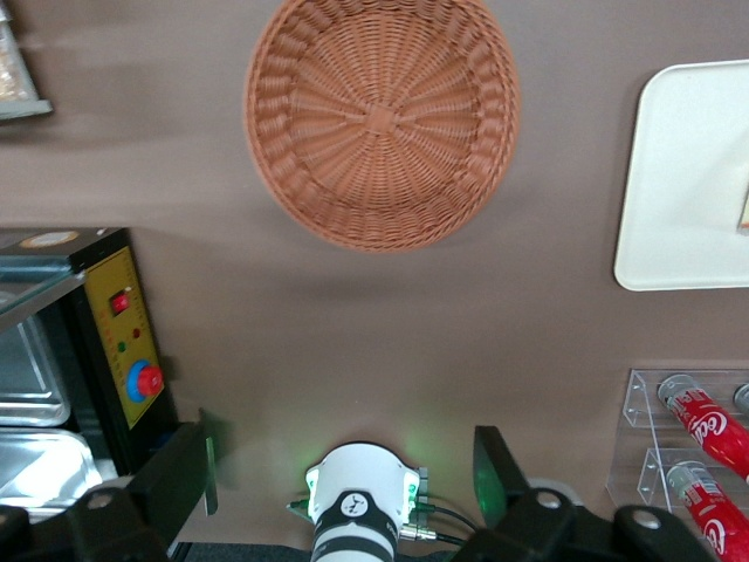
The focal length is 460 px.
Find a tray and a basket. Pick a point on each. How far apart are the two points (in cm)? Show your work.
Tray: pixel (685, 175), depth ≈ 53.2 cm
Basket: pixel (382, 117), depth ≈ 51.7 cm
Gap in the image plane ≈ 36.3 cm
Depth gap = 53.2 − 51.7 = 1.5 cm
Total distance = √(gap in the image plane² + depth gap²) = √(36.3² + 1.5²) = 36.3 cm
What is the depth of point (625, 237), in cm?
56.5
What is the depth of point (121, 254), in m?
0.589
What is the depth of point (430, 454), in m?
0.733
